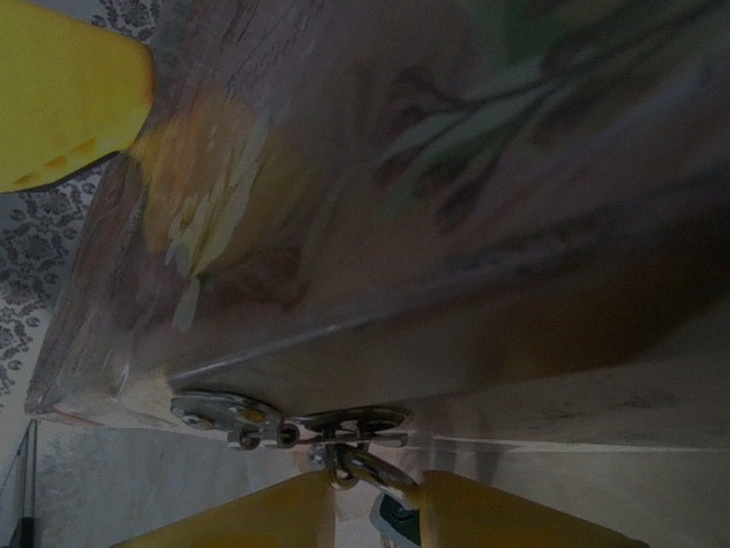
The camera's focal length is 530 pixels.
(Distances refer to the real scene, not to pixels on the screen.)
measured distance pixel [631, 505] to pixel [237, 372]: 7.9 cm
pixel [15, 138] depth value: 15.1 cm
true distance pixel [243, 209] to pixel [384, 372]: 2.9 cm
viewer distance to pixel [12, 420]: 66.5 cm
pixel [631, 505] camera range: 9.7 cm
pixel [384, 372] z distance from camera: 6.2 cm
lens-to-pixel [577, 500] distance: 10.5 cm
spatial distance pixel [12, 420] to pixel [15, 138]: 66.0 cm
